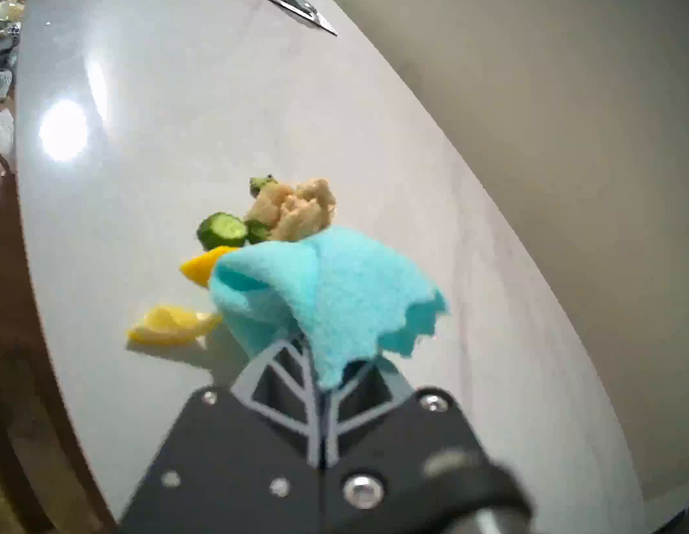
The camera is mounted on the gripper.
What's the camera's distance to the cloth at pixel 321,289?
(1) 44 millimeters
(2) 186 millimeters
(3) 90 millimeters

(3)

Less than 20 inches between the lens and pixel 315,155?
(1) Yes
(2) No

(1)

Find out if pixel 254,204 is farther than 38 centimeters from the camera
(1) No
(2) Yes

(1)

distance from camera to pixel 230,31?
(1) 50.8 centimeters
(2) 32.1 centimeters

(2)

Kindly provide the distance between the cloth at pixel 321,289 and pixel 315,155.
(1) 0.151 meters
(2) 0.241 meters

(2)

